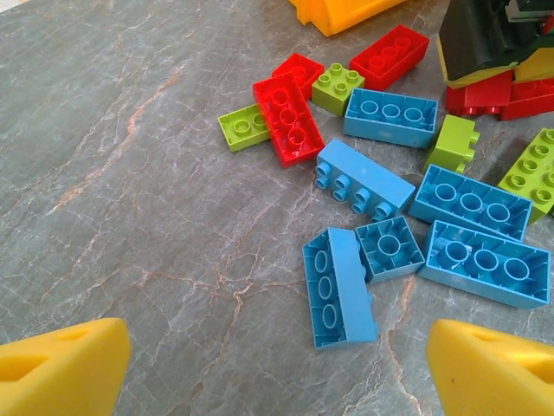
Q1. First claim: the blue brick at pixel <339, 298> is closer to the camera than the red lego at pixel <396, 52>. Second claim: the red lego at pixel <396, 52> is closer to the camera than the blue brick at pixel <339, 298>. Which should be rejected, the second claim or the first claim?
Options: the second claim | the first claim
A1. the second claim

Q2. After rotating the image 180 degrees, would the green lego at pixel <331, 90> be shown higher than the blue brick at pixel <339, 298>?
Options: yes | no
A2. no

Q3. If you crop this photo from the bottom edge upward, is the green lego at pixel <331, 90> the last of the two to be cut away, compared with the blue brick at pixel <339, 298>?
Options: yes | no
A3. yes

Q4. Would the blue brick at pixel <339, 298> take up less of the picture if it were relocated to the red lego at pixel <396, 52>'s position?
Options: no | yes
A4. yes

